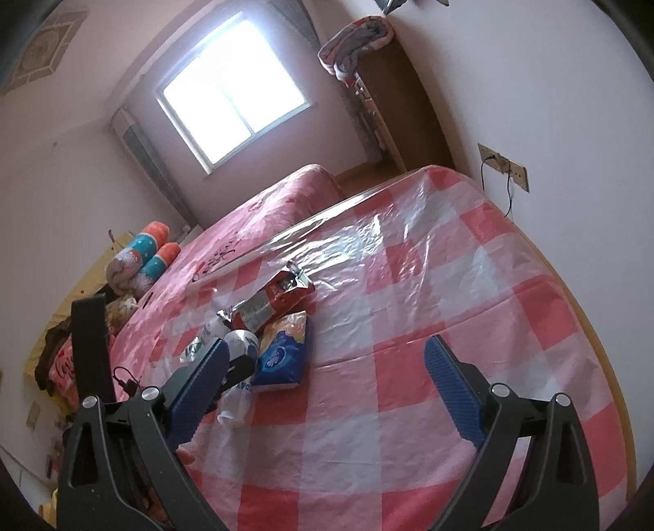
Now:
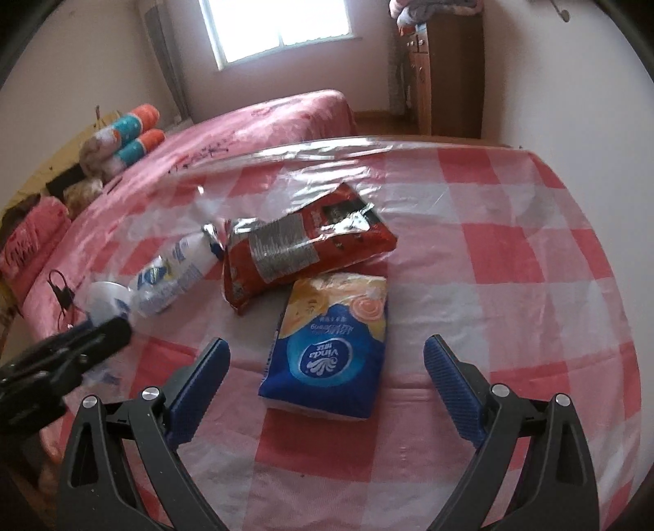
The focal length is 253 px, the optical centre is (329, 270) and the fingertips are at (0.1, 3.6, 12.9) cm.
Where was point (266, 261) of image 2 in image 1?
[250, 321]
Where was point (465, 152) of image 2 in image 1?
[374, 198]
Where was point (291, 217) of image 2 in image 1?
[259, 293]
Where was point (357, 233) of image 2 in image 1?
[291, 290]
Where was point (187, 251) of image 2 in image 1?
[210, 328]
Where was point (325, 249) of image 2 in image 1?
[277, 305]
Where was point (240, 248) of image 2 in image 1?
[236, 318]
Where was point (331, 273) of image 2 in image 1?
[281, 317]
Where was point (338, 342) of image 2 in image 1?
[279, 348]
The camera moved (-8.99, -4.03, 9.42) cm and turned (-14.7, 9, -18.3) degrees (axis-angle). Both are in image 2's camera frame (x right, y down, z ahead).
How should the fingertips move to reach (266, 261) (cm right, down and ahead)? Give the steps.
Match in image 1: (250, 321)
Lens distortion: too large to triangulate
Depth ≈ 14.8 cm
Right of the camera = (x - centre x) × depth / focal length = (266 - 329) × 14.8 / 253 = -3.7 cm
Down from the camera = (y - centre y) × depth / focal length = (261 - 270) × 14.8 / 253 = -0.5 cm
From the fingertips = (right, down, depth) - fingertips = (-3.7, -0.5, 14.8) - (0.1, 3.6, 12.9) = (-3.8, -4.1, 1.9) cm
Would closing now pinch that exact spot? no
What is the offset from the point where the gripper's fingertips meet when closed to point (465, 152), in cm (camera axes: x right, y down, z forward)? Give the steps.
Match in image 1: (374, 198)
Lens distortion: too large to triangulate
Depth ≈ 21.7 cm
Right of the camera ≈ 14.3 cm
Down from the camera ≈ -12.5 cm
From the fingertips = (right, down, depth) - fingertips = (14.3, -12.5, 21.7) - (0.1, 3.6, 12.9) = (14.2, -16.1, 8.8) cm
Would closing now pinch that exact spot? no
